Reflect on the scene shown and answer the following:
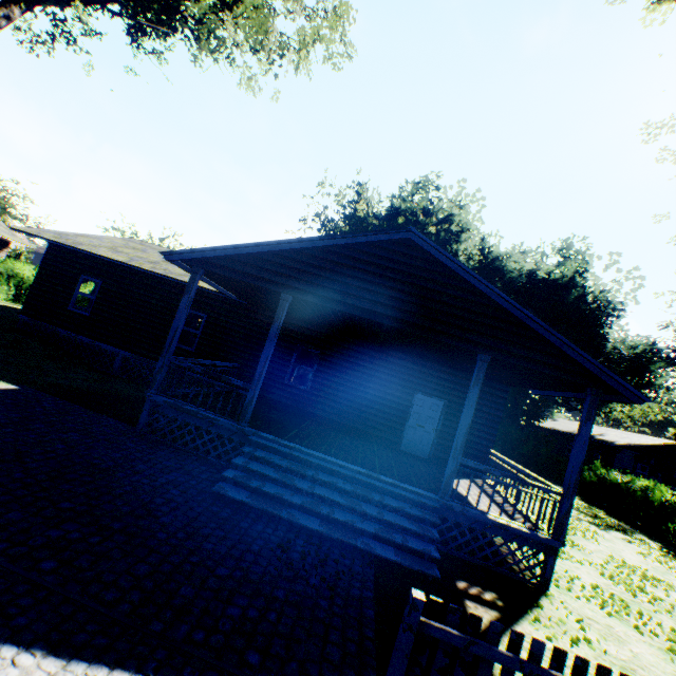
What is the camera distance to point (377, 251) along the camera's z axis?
27.6 feet

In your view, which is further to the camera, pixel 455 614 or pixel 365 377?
pixel 365 377

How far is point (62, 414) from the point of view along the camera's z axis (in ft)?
26.8

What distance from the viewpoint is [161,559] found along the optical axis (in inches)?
175

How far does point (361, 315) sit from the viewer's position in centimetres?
825

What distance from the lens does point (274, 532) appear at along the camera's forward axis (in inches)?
236

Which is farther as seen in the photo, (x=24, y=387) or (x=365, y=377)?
(x=365, y=377)

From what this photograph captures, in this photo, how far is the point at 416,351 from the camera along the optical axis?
36.9 ft

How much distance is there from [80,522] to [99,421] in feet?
14.8

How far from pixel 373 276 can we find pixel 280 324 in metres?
2.61

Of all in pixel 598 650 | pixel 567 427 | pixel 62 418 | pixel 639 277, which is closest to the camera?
pixel 598 650

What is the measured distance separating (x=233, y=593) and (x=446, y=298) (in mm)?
6896

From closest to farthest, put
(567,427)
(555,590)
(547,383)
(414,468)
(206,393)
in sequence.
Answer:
(555,590) → (547,383) → (414,468) → (206,393) → (567,427)

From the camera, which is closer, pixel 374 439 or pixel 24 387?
pixel 24 387

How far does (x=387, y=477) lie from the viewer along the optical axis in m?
7.84

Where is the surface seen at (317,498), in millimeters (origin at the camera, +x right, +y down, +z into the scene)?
(-497, 3865, 8164)

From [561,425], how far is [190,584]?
54279mm

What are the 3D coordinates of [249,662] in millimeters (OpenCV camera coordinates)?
(-895, 3296, 3430)

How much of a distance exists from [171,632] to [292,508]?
3406mm

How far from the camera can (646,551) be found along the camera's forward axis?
13375mm

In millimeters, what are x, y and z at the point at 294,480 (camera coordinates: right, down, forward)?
(-935, 3031, 7211)

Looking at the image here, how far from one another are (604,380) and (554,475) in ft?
88.2

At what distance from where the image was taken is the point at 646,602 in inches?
330
